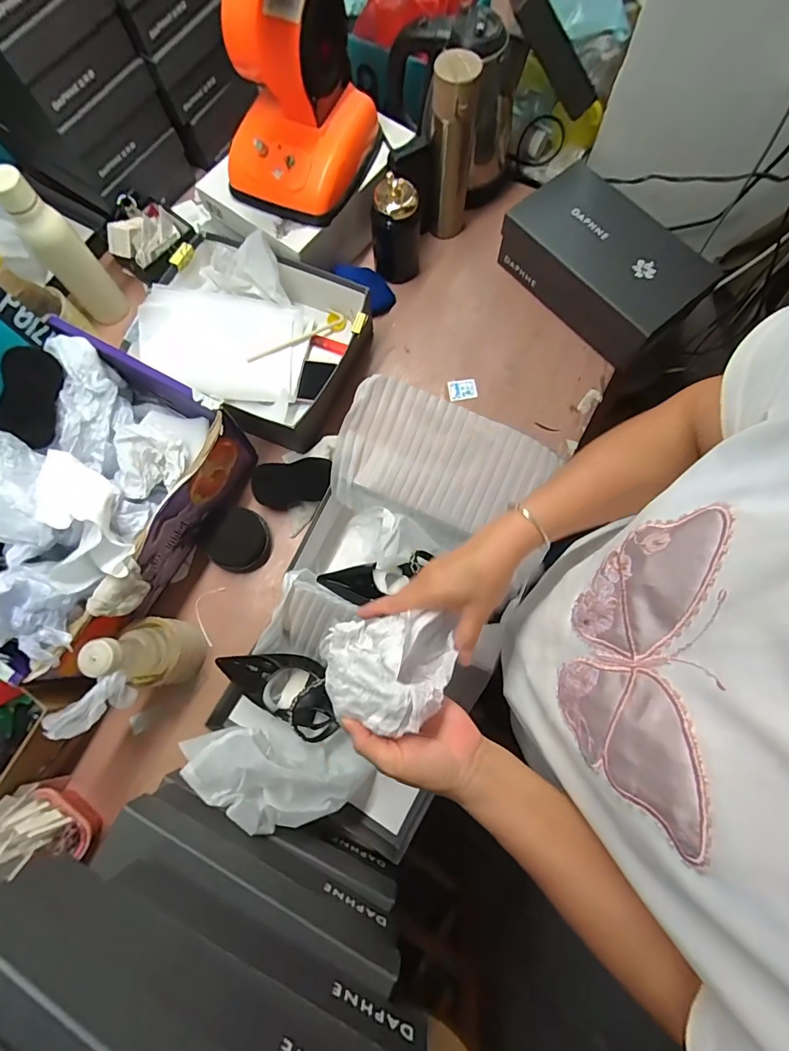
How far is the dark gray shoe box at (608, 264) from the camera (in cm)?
74.9
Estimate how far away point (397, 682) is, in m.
0.358
